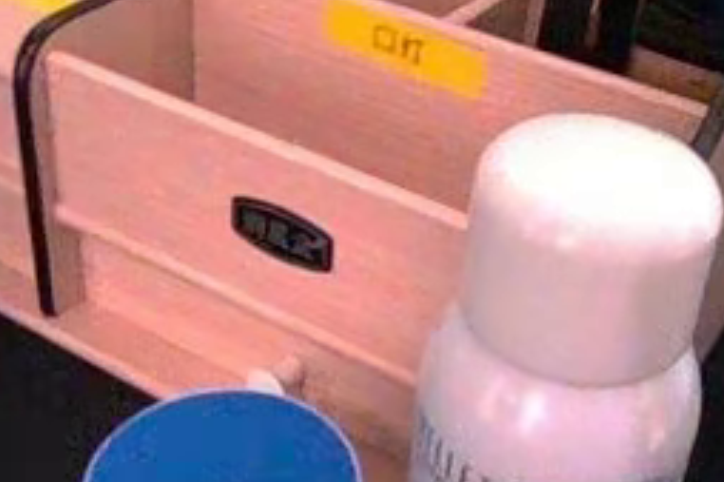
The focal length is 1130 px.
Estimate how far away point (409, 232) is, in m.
0.249
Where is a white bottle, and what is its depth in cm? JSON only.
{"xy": [554, 432], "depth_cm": 15.8}
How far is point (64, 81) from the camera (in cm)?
28.9
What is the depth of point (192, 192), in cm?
28.1
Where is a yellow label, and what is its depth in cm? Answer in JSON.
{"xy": [371, 32], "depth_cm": 30.3}
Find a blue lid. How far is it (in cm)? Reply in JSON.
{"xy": [206, 457], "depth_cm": 22.6}
